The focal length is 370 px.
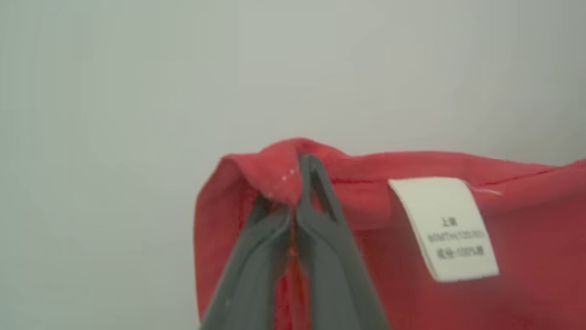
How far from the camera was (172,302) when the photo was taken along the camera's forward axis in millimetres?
354

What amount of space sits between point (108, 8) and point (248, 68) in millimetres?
123

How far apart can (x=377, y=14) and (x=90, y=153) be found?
30.5 cm

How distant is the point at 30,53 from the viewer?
0.884 feet

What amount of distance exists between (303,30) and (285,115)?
0.084 meters

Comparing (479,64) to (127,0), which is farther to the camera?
(479,64)

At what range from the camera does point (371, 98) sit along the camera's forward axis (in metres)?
0.400

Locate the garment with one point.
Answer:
(546, 324)

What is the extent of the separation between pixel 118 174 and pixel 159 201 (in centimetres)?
4.3

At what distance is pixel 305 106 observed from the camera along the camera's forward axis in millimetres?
370

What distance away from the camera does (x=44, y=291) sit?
307 millimetres

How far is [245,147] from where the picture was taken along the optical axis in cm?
35.6

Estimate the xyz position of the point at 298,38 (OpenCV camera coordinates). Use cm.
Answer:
(0.5, -12.2, 35.1)

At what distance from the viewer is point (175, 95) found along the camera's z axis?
12.55 inches

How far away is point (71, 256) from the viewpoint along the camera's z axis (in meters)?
0.311

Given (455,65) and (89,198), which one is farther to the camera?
(455,65)

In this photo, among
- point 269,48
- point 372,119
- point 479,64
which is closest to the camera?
point 269,48

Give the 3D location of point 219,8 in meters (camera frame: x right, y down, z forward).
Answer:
(-0.064, -0.137, 0.317)
